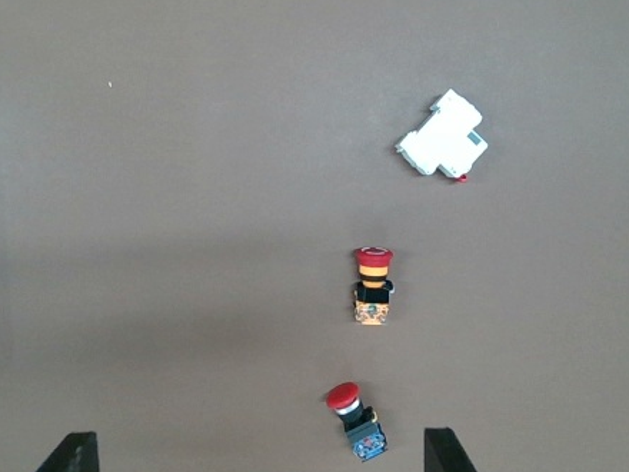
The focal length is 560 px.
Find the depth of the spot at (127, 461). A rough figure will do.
about 24 in
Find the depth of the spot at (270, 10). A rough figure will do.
about 22 in
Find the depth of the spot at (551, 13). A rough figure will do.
about 22 in
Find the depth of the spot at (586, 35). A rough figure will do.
about 22 in
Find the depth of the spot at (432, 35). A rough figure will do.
about 22 in
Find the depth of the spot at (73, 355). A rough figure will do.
about 24 in
